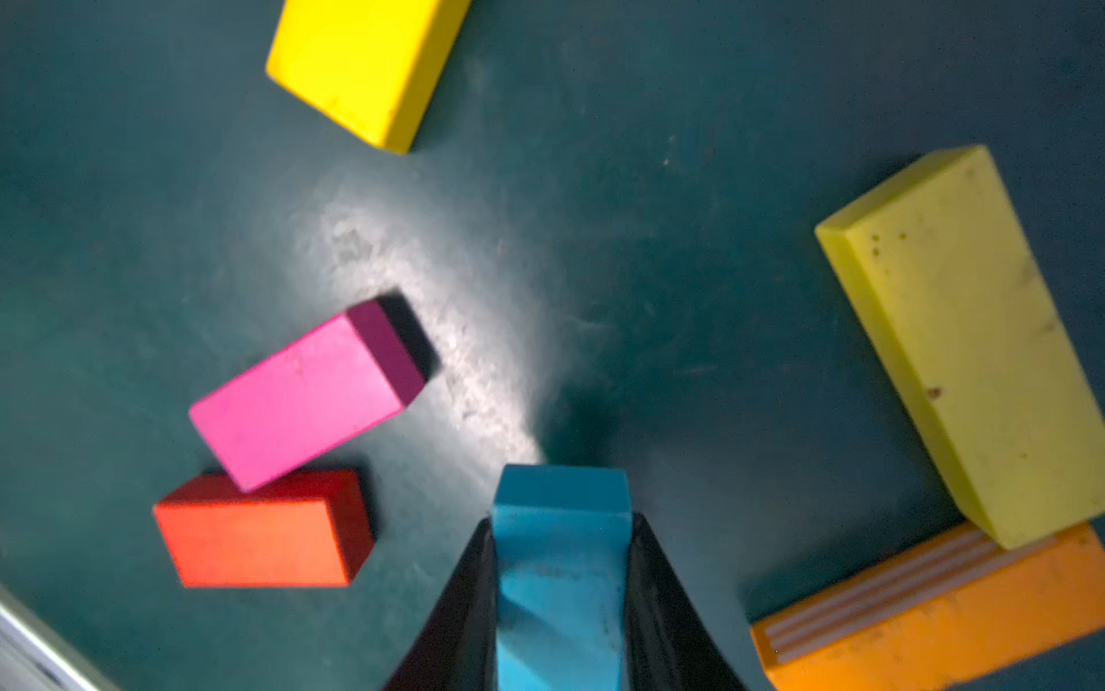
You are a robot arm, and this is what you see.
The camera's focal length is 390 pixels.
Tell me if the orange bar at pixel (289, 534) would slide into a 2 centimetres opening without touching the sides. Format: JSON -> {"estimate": false}
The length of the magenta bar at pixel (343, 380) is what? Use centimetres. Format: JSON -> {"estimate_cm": 6.4}
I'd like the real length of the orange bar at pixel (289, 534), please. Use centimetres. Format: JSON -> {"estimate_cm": 6.4}
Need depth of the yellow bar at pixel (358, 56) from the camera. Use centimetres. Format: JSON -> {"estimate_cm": 8.4}
